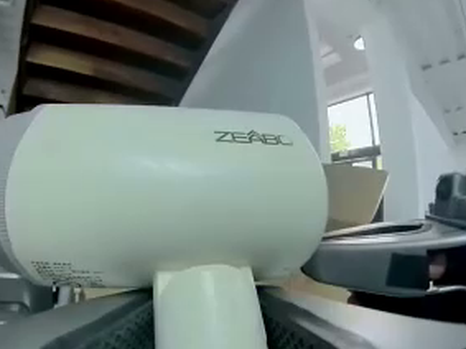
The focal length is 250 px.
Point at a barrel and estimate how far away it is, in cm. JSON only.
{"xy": [153, 193], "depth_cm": 7.5}
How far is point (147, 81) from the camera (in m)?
1.83
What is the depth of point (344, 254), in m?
0.13
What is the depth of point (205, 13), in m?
1.60
